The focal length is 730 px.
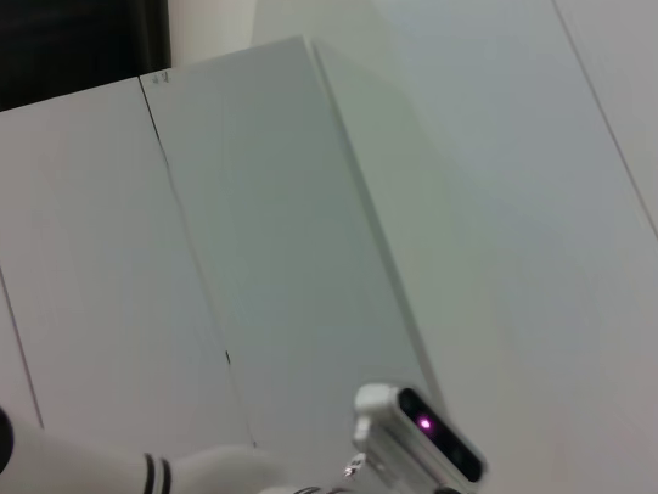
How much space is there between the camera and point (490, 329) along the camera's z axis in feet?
3.714

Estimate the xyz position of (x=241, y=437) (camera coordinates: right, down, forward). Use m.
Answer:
(-0.176, 0.384, 1.505)

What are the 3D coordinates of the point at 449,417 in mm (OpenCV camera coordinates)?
(235, 333, 1438)

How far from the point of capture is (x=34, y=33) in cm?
409.0

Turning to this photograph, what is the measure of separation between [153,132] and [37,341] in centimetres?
49.8

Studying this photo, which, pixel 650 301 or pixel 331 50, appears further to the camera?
pixel 331 50

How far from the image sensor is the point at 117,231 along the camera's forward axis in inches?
62.08

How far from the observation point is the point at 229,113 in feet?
5.354

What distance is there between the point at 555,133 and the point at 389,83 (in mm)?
512

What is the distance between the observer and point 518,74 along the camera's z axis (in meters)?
0.850

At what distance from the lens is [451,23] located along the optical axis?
95.4 cm

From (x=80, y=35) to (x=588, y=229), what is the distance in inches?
153.93

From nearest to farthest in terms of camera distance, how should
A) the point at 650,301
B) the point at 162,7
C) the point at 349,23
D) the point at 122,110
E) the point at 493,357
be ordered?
the point at 650,301
the point at 493,357
the point at 349,23
the point at 122,110
the point at 162,7

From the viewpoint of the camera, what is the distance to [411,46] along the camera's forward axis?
3.549 ft

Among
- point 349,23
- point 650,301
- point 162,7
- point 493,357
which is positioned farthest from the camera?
point 162,7

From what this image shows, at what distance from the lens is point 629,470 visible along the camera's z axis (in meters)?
0.878

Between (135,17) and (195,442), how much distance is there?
271.0cm

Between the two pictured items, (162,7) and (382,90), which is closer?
(382,90)

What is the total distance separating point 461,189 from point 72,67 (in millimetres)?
3772

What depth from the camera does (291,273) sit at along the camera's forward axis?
156.8cm

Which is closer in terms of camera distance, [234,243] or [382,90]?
[382,90]

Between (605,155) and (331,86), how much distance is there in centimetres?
93.5

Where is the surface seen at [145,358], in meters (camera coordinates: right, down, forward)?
(-0.375, 0.228, 1.530)
